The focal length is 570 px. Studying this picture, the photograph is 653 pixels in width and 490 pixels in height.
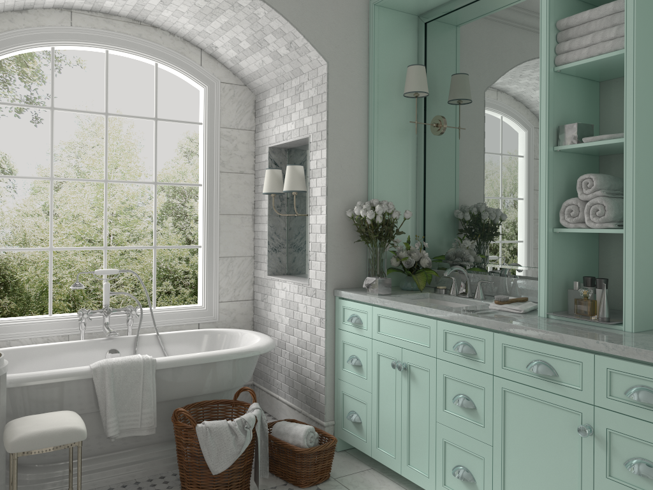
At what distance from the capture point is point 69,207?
29.2 ft

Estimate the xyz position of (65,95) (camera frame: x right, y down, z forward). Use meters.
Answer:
(-4.10, -1.97, 8.87)

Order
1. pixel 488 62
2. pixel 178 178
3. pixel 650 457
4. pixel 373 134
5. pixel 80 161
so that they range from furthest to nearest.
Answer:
1. pixel 178 178
2. pixel 80 161
3. pixel 373 134
4. pixel 488 62
5. pixel 650 457

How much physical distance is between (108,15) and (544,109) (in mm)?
3327

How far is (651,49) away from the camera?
8.34ft

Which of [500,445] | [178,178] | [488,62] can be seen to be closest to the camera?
[500,445]

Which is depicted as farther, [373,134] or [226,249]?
[226,249]

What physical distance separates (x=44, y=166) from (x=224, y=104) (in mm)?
5189

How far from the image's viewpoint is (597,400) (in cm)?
231

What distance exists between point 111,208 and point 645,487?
8.60 metres

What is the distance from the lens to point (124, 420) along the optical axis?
333 centimetres

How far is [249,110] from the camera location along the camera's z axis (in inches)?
196

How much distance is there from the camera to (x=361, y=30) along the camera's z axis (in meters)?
4.15

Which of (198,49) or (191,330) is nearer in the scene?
(191,330)

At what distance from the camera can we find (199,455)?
3134 millimetres

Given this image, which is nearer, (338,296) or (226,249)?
(338,296)

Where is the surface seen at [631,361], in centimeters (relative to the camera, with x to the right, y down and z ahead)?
(120, 55, 221)

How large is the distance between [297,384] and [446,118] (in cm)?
228

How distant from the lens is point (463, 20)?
3.96m

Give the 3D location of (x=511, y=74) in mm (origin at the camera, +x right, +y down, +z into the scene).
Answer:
(1179, -931, 3597)

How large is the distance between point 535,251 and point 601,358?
1203mm

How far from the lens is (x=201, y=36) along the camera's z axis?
453 cm

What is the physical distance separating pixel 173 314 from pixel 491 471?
9.24 ft
